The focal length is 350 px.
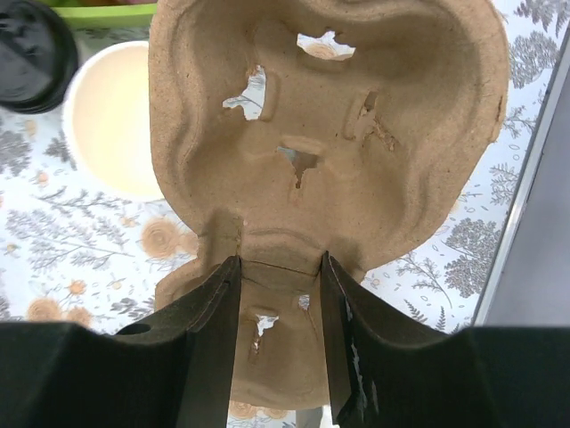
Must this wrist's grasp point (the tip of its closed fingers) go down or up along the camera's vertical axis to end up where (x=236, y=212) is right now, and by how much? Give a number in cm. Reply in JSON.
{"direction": "up", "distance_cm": 2.1}

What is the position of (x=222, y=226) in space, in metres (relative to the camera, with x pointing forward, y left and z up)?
(0.141, 0.025, -0.004)

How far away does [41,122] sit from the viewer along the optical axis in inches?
15.49

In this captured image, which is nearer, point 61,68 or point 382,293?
point 61,68

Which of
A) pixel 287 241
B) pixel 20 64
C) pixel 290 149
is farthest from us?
pixel 20 64

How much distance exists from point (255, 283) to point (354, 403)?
8.2cm

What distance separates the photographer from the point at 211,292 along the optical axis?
3.95 inches

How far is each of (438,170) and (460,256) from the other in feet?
1.07

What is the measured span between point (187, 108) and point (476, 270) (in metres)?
0.39

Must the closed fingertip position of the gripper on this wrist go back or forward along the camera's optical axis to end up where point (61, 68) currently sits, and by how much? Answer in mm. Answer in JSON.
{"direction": "forward", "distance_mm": 125}

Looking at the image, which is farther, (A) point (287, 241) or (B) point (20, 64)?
(B) point (20, 64)

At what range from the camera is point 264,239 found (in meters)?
0.14

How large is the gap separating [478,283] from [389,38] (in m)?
0.37

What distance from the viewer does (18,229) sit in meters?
0.41

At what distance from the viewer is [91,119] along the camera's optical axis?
0.20m

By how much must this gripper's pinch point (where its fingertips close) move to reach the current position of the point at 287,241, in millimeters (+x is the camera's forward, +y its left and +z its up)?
(-14, -2, 10)

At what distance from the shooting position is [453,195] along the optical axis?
11.4cm

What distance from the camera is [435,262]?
1.300 feet

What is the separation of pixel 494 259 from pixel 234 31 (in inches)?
15.44

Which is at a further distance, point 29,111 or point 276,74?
point 29,111

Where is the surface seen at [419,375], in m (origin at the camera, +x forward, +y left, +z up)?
(0.046, -0.018, -0.021)

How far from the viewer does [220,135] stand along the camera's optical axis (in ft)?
0.44

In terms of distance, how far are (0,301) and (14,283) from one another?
0.03 metres

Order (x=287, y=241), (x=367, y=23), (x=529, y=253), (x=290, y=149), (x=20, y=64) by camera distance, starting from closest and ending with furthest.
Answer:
(x=367, y=23) → (x=287, y=241) → (x=290, y=149) → (x=20, y=64) → (x=529, y=253)

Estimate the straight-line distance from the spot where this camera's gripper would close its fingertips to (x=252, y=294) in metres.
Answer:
0.02

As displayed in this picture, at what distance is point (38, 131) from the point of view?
395 mm

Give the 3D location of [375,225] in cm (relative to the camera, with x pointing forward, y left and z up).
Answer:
(13.6, -3.5, -0.3)
